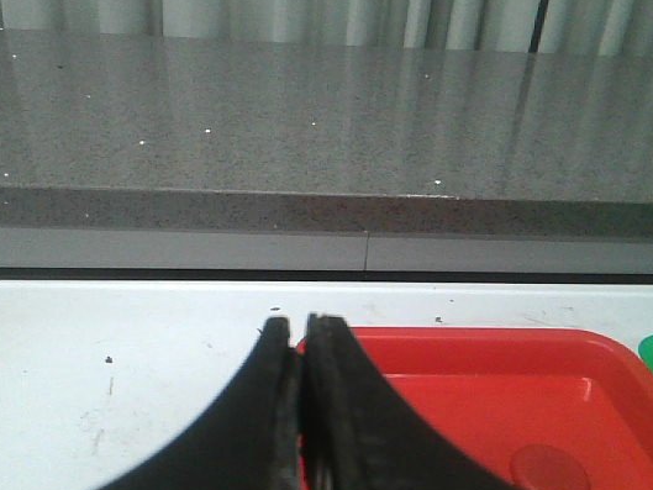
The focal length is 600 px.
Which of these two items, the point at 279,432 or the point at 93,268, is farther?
the point at 93,268

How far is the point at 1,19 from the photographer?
1.063 meters

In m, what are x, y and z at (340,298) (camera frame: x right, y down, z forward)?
(0.013, 0.050, 0.571)

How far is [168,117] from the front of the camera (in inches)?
27.48

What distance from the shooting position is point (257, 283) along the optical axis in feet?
1.916

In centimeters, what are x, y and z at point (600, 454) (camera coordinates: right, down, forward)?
(18.5, 14.2, 42.5)

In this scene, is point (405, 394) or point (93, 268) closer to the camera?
point (405, 394)

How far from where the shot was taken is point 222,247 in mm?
569

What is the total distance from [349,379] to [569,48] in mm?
1244

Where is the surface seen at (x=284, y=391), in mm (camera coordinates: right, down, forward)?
(-6, 22, 94)

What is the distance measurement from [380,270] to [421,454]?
0.530m

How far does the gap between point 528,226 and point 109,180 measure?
1.274ft

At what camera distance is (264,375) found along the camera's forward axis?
0.314ft

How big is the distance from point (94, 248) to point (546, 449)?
16.46 inches

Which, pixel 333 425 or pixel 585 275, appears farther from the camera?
pixel 585 275

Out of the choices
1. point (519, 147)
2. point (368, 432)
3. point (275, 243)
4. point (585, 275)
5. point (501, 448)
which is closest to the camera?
point (368, 432)

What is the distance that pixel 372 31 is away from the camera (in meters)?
1.130

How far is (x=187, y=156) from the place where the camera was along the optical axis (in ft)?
1.974

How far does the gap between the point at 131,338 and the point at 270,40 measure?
0.764 metres

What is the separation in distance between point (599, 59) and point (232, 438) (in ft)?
3.966

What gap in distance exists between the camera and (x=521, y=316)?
563 millimetres

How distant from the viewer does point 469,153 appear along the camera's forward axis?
0.653 metres

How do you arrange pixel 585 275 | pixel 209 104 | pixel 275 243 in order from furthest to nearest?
pixel 209 104
pixel 585 275
pixel 275 243
